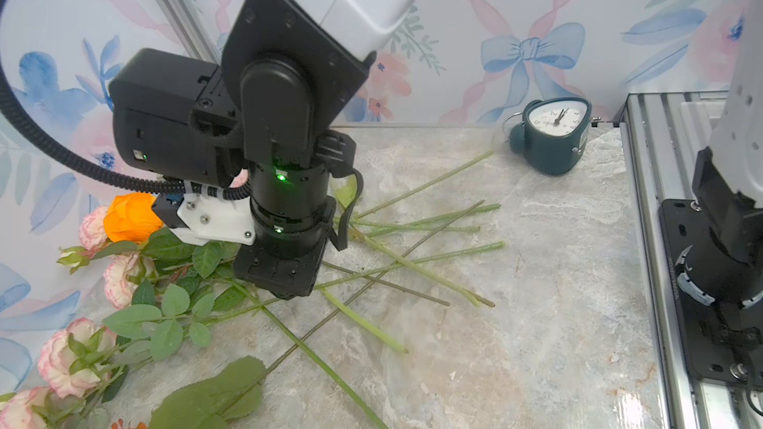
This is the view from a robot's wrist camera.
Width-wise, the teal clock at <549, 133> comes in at 0.09m.
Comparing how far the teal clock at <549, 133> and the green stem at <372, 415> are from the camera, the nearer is the green stem.
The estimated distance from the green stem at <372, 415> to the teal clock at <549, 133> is 0.37m.
